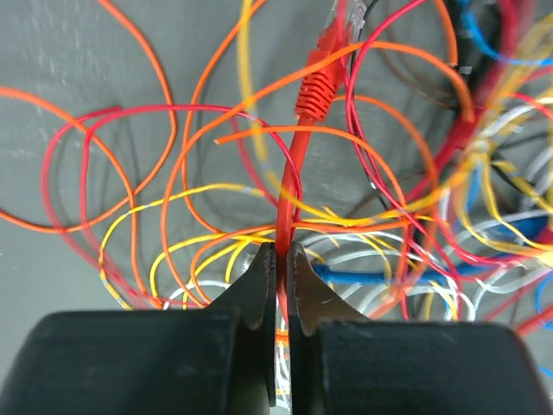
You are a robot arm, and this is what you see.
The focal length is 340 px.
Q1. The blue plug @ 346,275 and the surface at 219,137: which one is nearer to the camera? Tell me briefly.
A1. That's the surface at 219,137.

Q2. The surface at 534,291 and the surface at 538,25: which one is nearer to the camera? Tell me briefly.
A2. That's the surface at 538,25.

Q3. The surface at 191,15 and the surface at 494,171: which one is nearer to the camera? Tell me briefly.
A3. That's the surface at 191,15.

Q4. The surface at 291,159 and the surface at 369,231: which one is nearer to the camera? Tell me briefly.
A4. That's the surface at 291,159.

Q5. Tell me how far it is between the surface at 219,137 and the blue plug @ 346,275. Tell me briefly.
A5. About 92 mm.

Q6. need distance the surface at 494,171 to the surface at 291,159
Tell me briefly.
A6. Approximately 112 mm.

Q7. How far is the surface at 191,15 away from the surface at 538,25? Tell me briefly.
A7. Straight line: 139 mm.

